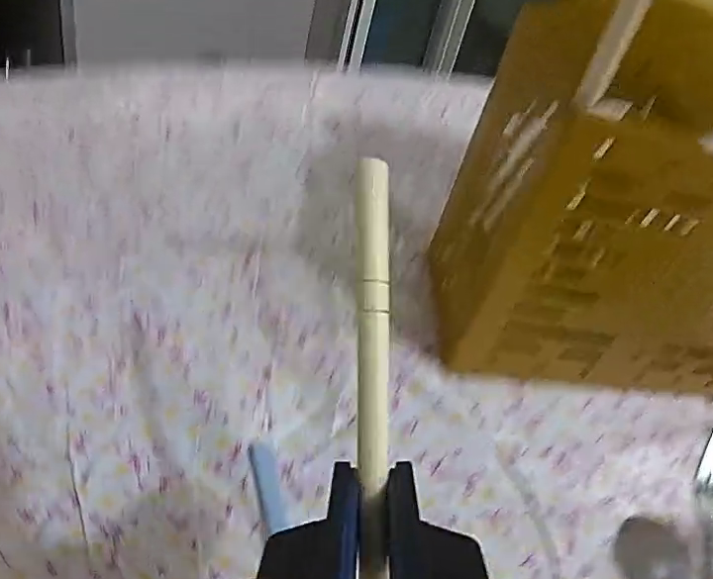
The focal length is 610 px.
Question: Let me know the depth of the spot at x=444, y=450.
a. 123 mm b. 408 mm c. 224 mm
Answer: c

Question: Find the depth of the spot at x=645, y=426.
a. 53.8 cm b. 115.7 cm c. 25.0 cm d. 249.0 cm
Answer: c

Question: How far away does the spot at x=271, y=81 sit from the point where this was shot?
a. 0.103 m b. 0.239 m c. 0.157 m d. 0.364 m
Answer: d

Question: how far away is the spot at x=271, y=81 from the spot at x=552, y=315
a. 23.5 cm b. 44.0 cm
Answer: a

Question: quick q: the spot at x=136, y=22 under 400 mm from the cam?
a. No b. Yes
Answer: a

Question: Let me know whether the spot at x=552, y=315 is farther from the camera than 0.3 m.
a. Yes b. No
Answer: b

